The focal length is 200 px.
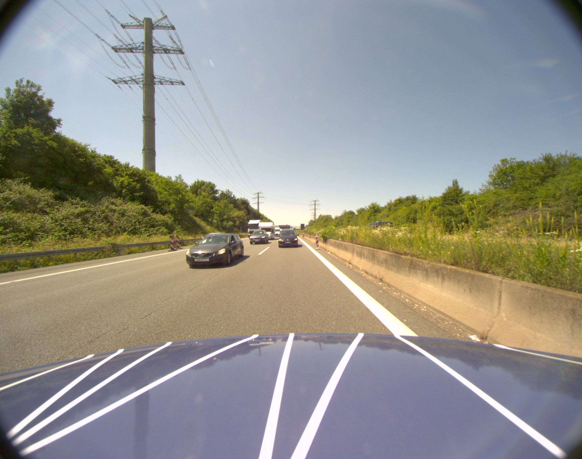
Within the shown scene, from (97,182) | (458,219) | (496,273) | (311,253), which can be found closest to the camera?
(496,273)

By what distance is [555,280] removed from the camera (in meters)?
2.47

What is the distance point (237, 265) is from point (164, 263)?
4639 millimetres

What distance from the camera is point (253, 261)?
35.7ft

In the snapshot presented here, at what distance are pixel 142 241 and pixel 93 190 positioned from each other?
10.0m

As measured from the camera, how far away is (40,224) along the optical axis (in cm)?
1425

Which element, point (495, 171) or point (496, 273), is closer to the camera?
point (496, 273)

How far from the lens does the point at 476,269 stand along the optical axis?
11.0 ft

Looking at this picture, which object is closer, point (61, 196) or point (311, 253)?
point (311, 253)

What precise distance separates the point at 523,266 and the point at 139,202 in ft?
112

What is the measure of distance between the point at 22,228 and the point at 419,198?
5814cm

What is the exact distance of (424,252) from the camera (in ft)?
16.5

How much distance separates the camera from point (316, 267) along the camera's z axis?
8.71m

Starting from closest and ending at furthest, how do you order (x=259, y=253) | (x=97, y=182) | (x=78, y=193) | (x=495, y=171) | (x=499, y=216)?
(x=259, y=253), (x=78, y=193), (x=97, y=182), (x=499, y=216), (x=495, y=171)

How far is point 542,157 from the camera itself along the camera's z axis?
24.7 m

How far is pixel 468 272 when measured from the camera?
348 centimetres

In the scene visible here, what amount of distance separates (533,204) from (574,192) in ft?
12.0

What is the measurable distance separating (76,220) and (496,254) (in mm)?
24786

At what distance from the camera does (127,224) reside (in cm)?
2120

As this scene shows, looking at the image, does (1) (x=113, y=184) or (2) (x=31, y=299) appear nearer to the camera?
(2) (x=31, y=299)

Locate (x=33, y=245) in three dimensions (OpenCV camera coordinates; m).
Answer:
(-16.32, 0.84, 12.88)

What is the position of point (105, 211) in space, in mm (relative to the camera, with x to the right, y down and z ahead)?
(-19265, -2119, 21140)

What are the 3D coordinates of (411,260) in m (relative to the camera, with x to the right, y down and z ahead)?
(2.81, 0.67, 4.82)
